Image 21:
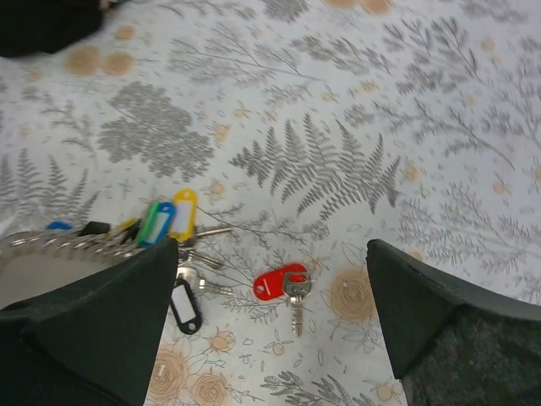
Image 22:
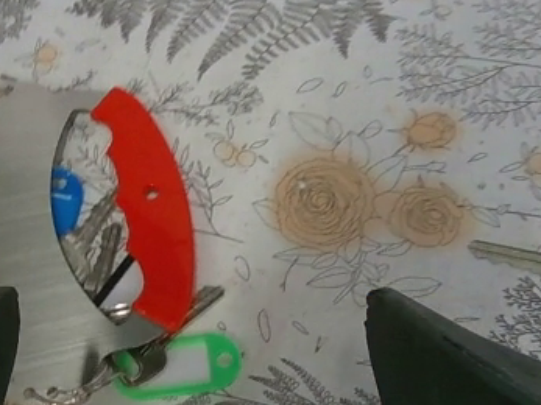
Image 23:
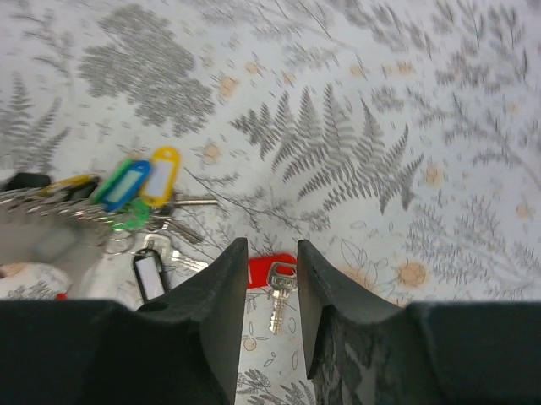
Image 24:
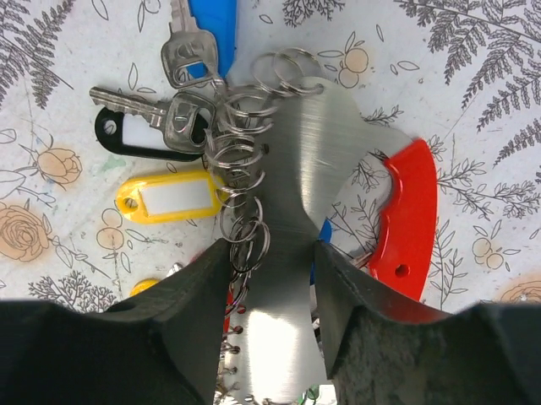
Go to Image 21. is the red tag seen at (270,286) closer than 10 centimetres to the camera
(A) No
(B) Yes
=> A
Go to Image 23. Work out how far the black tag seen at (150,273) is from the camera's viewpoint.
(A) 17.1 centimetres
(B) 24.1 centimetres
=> B
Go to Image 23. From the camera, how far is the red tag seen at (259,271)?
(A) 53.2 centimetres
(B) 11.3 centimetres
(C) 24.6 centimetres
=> C
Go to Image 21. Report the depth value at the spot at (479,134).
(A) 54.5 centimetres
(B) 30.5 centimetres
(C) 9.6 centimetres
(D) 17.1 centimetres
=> B
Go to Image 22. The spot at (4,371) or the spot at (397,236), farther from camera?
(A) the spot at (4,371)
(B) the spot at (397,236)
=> B
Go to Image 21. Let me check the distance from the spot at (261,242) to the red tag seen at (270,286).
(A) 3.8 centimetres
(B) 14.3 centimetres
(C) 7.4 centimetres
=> A
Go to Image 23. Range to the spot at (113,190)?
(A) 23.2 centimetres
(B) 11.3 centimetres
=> A
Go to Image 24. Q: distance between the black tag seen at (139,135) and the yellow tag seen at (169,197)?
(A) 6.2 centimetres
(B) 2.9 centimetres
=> B
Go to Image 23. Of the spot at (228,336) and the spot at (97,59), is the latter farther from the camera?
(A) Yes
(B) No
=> A
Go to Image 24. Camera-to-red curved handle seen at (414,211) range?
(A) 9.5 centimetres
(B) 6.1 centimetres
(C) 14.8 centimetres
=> C
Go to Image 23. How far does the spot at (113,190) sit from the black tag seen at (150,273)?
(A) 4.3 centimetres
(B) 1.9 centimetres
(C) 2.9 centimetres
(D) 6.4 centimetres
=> D
